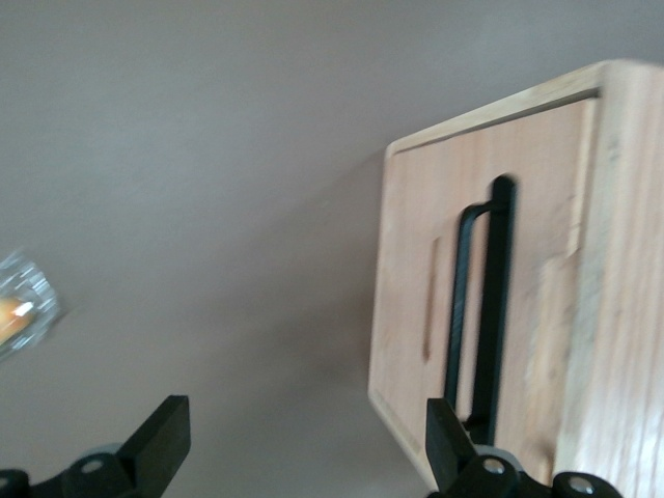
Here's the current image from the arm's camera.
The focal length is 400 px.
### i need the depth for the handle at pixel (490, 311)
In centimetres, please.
Looks like 24.5 cm.

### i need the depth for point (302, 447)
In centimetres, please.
Looks like 52.3 cm.

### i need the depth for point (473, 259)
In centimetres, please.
Looks like 27.3 cm.

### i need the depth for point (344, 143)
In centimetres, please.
Looks like 49.3 cm.

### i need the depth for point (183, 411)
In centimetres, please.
Looks like 14.1 cm.

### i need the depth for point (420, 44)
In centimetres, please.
Looks like 49.8 cm.

